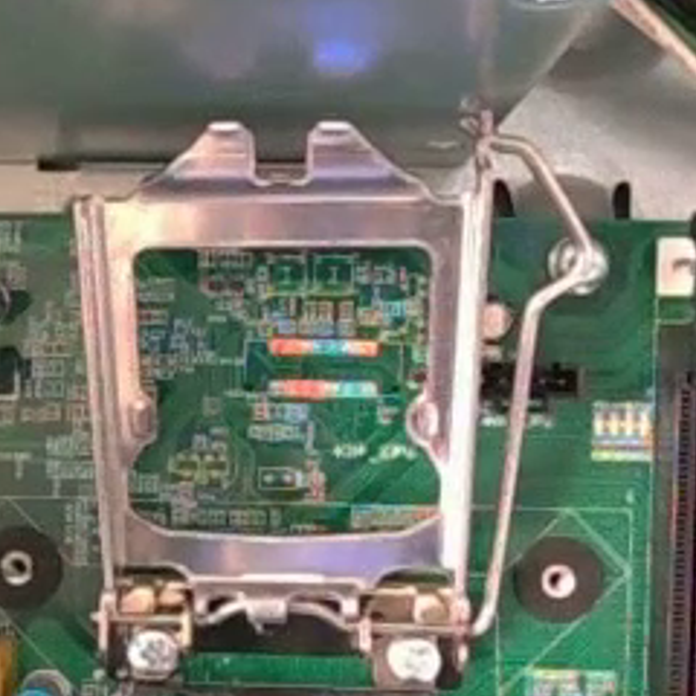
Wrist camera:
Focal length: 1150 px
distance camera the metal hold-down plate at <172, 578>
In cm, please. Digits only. 15.7
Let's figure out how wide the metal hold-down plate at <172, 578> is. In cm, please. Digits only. 4.7
